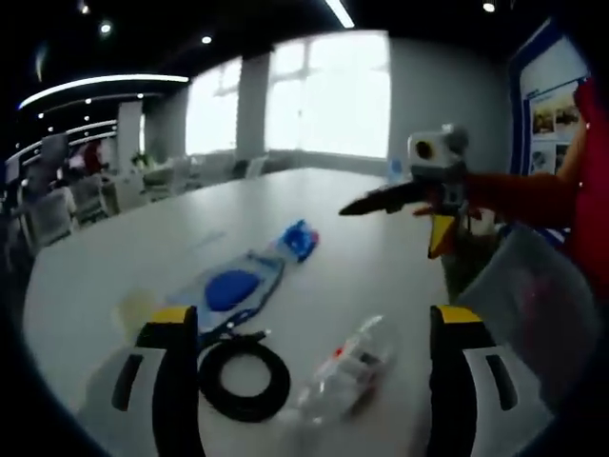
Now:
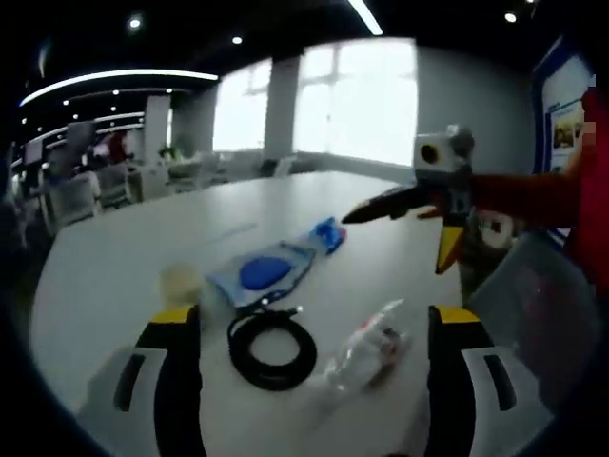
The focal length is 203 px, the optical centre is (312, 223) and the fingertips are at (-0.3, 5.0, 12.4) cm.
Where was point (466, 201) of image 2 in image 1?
[459, 193]
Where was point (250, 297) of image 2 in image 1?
[217, 320]
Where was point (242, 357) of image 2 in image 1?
[212, 388]
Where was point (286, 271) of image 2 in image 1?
[254, 286]
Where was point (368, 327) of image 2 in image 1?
[343, 354]
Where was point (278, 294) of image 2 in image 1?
[245, 314]
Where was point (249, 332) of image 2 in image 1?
[217, 361]
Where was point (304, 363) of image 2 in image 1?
[275, 393]
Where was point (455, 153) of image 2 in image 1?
[450, 150]
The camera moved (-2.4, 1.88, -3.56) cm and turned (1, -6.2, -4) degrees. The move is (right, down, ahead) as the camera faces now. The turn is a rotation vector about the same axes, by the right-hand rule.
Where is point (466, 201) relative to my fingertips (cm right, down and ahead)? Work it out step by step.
Same point in image 1: (459, 193)
Lens distortion: too large to triangulate
Depth ≈ 17.5 cm
Right of the camera ≈ 17.0 cm
Down from the camera ≈ -2.4 cm
Offset = (right, down, depth) - fingertips = (17.0, -2.4, 17.5) - (-0.3, 5.0, 12.4) = (17.3, -7.4, 5.1) cm
Is that point where the fingertips would close? no
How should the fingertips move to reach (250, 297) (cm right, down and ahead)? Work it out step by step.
Same point in image 1: (217, 320)
Lens distortion: too large to triangulate
Depth ≈ 28.5 cm
Right of the camera ≈ -9.5 cm
Down from the camera ≈ 11.3 cm
Offset = (right, down, depth) - fingertips = (-9.5, 11.3, 28.5) - (-0.3, 5.0, 12.4) = (-9.2, 6.3, 16.1) cm
Is that point where the fingertips would close? no
